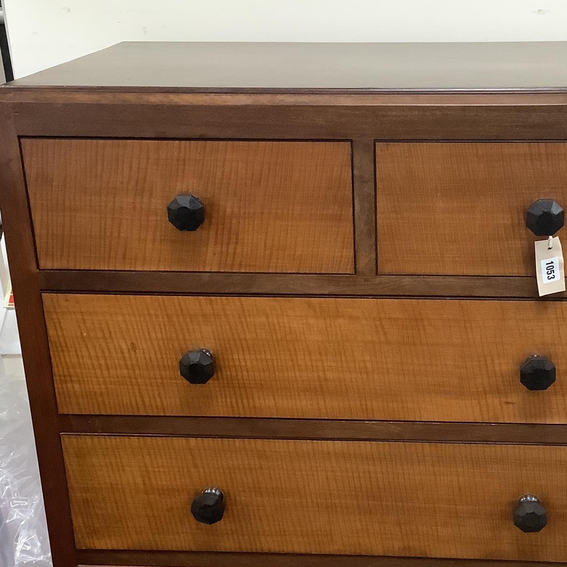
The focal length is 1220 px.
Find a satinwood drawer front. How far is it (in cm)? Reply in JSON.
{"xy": [374, 356], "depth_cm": 147.3}
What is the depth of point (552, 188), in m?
1.391
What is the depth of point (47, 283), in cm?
147.8
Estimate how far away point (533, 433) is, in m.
1.495
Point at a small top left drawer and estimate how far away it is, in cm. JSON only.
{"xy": [199, 227], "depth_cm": 143.4}
